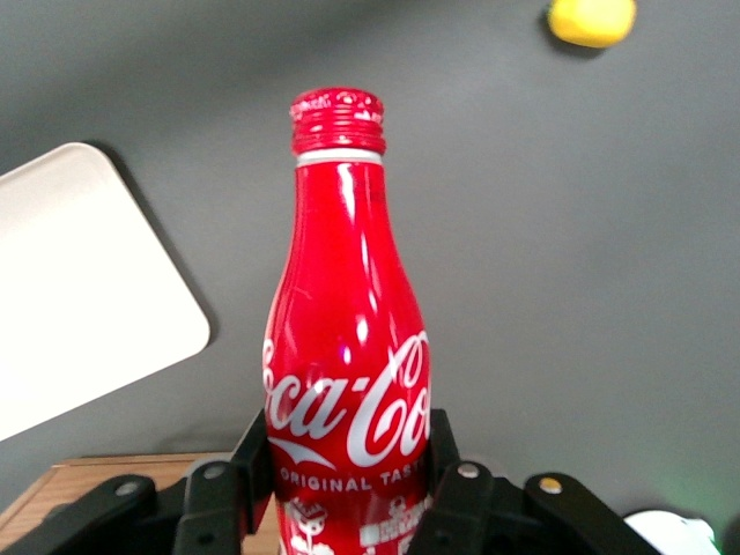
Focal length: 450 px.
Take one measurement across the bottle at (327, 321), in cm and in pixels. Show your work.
Actual size ≈ 4.3 cm
Edge pixels: (268, 321), (421, 321)
Apparent size = 421 - 268 = 153 px
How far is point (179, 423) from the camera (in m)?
0.568
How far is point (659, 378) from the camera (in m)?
0.576
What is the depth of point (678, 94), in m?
0.478
